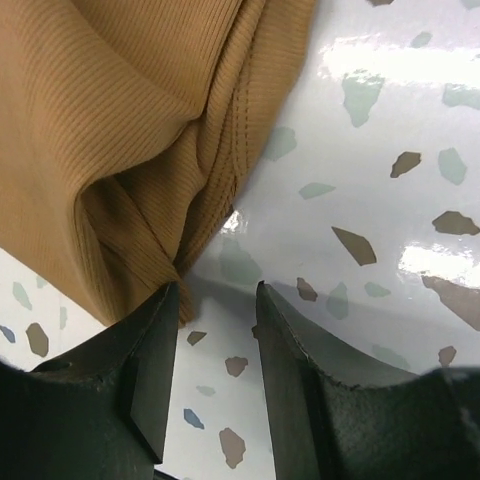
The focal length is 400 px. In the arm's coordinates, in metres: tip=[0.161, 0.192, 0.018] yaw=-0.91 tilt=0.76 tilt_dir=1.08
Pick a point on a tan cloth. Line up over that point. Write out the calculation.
Tan cloth: pixel (90, 132)
Going straight down, the gripper lands at: (224, 286)
Error right in the image: about -0.022 m
Error up in the image: about 0.056 m
Image right, in the arm's axes = (cos(yaw), sin(yaw)) = (cos(-0.91), sin(-0.91)) = (0.614, -0.790)
Image up, in the arm's axes = (-sin(yaw), cos(yaw)) = (0.790, 0.614)
Move = error right * image right + error up * image up = -0.022 * (0.614, -0.790) + 0.056 * (0.790, 0.614) = (0.031, 0.052) m
Goal = tip + move = (0.161, 0.192) + (0.031, 0.052) = (0.192, 0.244) m
Length of the move = sqrt(0.031^2 + 0.052^2) = 0.061 m
Lined up to begin with (within 0.02 m)? 0.061 >= 0.02, so no
